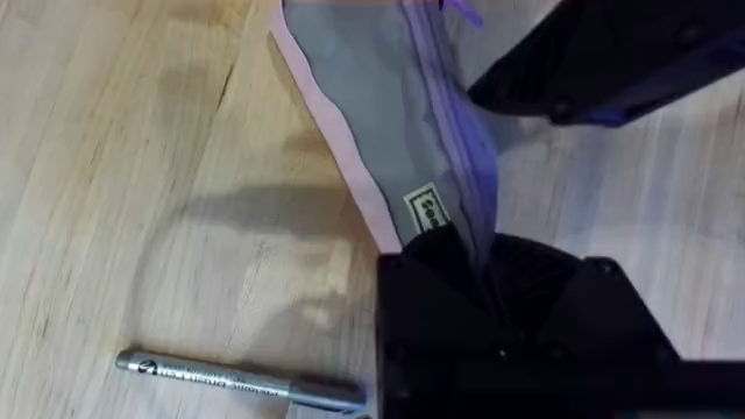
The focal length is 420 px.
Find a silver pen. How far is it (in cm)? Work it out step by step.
Location: (239, 382)
Endpoints: (115, 361), (364, 402)
Size in the image = √((364 - 115)² + (402 - 361)²) = 252 px
Real size ≈ 14.2 cm
Depth = focal length × real size / size in the image = 420 × 14.2 / 252 = 23.7 cm
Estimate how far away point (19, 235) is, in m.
0.246
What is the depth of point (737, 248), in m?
0.284
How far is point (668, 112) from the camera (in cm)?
29.0
